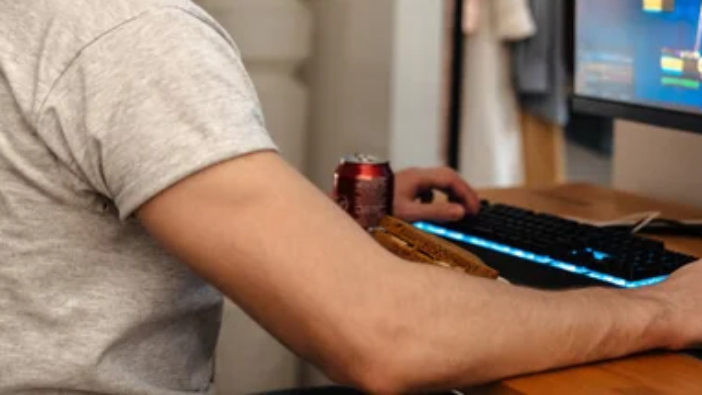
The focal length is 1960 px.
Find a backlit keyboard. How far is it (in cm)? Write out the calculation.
Position in the image: (559, 250)
Edge pixels: (416, 225), (691, 261)
Apparent size = √((691 − 416)² + (261 − 225)²) = 277 px
True size ≈ 27.4 cm
Distance = focal length × true size ÷ apparent size = 1960 × 27.4 ÷ 277 = 193.9 cm
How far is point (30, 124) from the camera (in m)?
1.589
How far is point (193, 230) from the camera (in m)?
1.522
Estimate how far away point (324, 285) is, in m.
1.521
